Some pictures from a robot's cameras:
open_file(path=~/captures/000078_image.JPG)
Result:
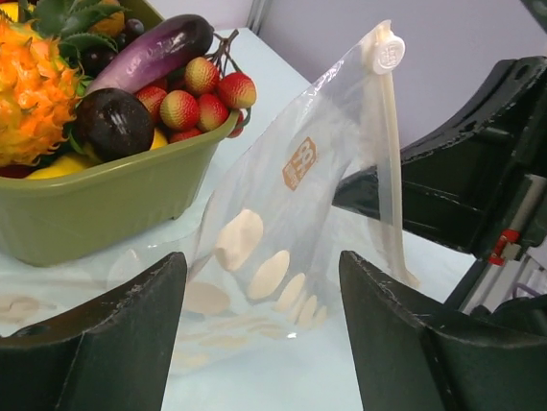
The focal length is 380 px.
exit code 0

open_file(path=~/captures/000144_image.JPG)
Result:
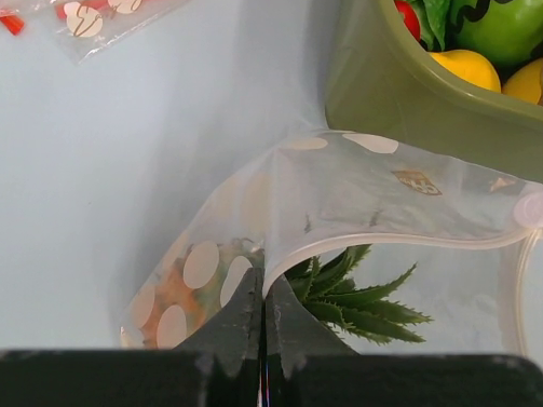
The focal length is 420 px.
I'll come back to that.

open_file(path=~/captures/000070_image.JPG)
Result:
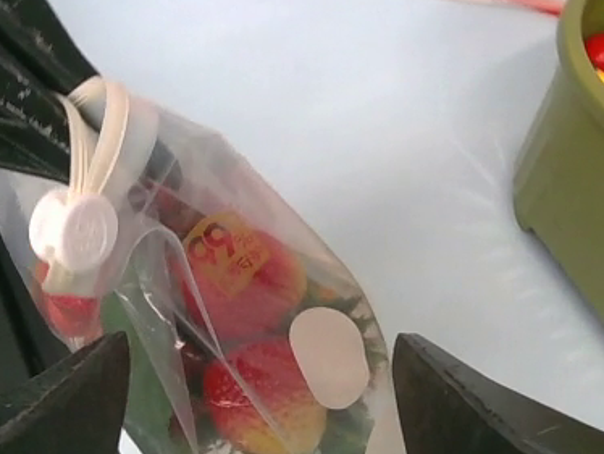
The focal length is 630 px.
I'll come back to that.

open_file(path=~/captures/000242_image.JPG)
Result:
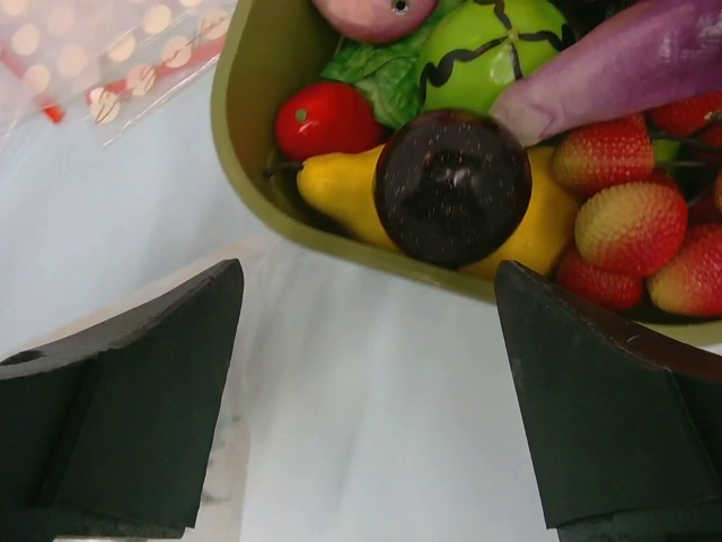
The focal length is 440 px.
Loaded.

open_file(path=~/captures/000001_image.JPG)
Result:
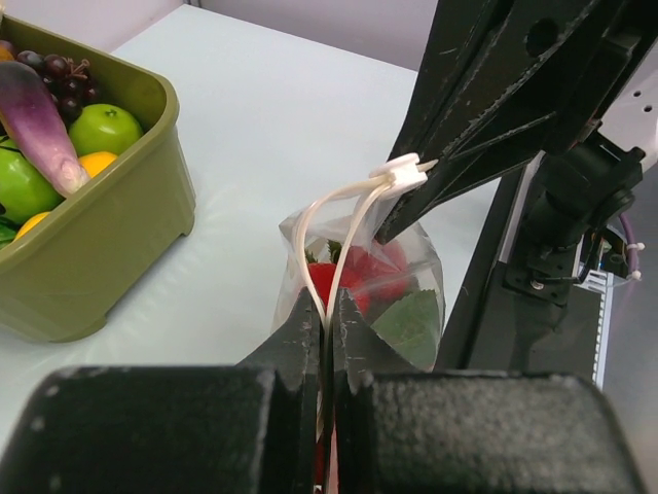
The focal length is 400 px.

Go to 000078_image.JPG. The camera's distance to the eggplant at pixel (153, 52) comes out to 0.359 metres.
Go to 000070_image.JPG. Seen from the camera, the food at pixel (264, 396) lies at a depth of 0.164 metres.
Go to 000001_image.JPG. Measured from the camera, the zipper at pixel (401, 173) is 0.118 metres away.
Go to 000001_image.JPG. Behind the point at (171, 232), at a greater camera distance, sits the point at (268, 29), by 0.322 metres.
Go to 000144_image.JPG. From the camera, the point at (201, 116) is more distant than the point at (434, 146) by 0.064 metres.
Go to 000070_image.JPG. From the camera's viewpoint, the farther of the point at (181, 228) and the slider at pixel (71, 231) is the point at (181, 228).
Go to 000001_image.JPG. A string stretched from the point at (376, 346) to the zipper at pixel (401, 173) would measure 0.053 metres.
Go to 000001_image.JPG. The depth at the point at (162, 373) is 0.034 metres.
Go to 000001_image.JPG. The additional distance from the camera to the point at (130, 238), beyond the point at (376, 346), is 0.297 metres.
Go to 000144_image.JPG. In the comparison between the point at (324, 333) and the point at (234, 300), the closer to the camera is the point at (324, 333).
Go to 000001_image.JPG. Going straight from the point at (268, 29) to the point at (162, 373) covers 0.864 metres.
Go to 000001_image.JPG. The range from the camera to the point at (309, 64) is 0.706 metres.
